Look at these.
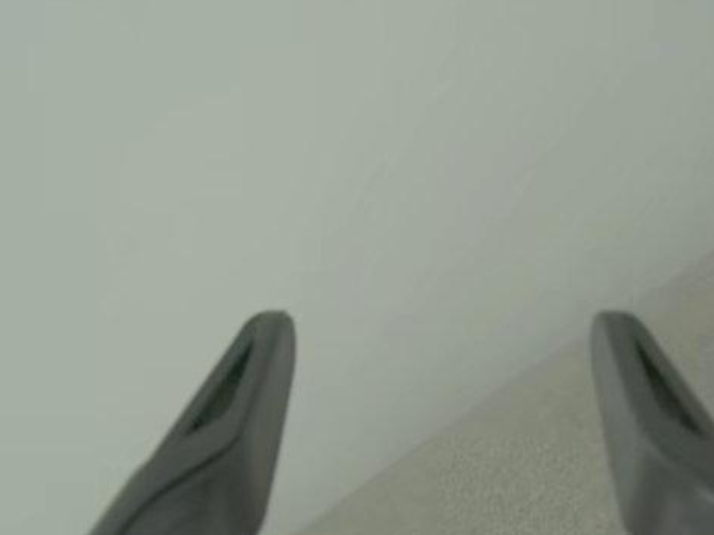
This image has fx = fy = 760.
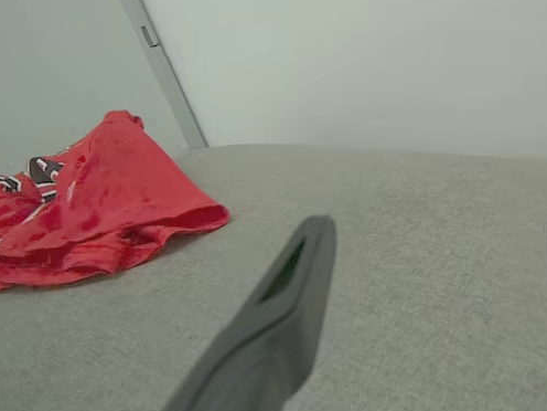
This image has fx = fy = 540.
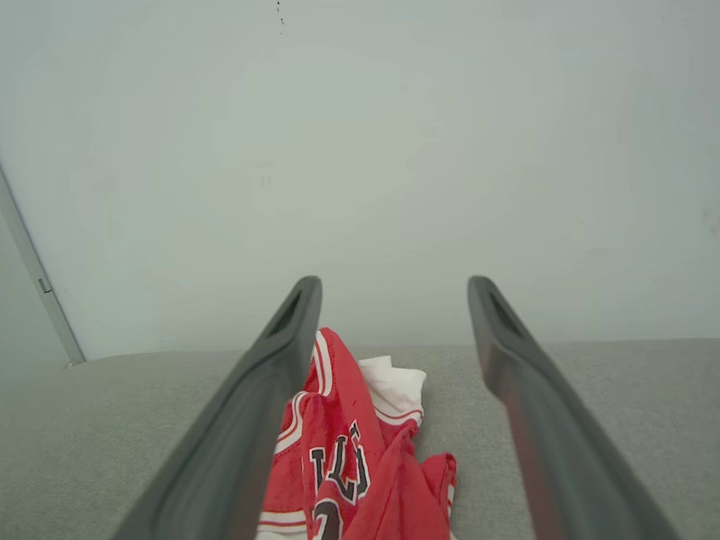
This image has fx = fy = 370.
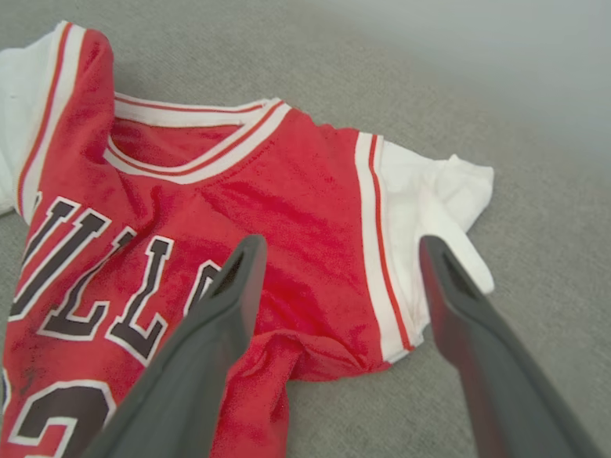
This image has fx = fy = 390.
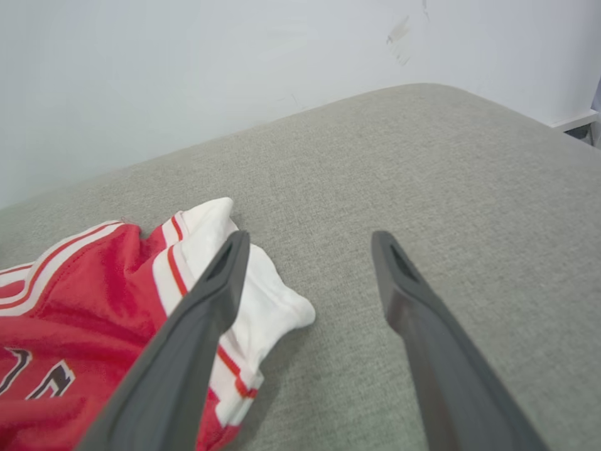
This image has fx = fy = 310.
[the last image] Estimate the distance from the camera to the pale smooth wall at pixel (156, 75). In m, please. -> 0.478
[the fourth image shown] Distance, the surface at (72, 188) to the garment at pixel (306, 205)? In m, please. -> 0.121
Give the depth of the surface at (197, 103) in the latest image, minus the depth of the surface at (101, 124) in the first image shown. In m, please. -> -0.151
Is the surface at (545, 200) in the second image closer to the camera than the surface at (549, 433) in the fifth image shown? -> No.
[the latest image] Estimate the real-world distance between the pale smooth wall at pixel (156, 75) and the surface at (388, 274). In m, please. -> 0.529
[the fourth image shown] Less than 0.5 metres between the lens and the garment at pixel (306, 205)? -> Yes.
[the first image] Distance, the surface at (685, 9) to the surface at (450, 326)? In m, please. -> 0.321
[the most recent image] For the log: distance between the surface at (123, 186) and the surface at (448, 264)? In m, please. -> 0.316
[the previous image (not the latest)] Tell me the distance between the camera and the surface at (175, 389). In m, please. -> 0.069
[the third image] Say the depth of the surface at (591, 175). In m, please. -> 0.523
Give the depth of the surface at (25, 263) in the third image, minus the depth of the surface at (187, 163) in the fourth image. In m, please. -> 0.633
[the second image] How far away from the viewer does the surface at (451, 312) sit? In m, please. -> 0.240
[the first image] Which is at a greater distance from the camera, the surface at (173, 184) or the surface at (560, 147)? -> surface at (173, 184)
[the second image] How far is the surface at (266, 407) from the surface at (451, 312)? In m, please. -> 0.184
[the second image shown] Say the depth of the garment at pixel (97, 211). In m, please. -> 0.463
